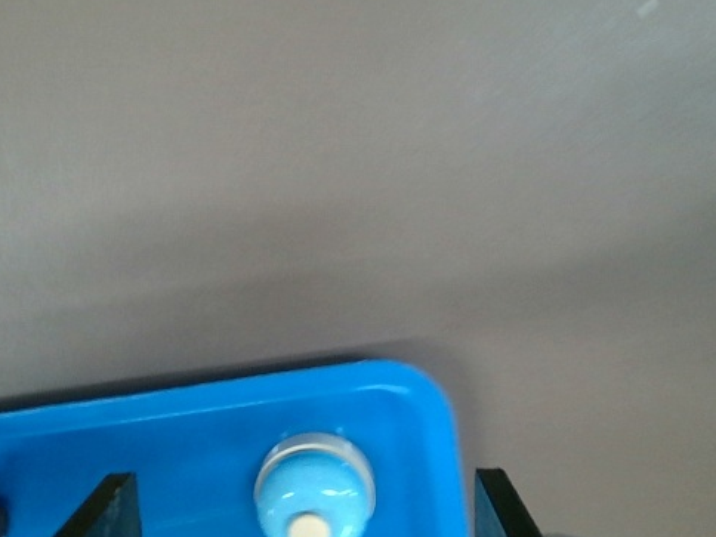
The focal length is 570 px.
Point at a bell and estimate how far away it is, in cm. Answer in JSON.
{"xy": [315, 496], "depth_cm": 28.1}
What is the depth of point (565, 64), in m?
0.27
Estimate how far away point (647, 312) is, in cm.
29.6
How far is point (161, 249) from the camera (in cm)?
29.8
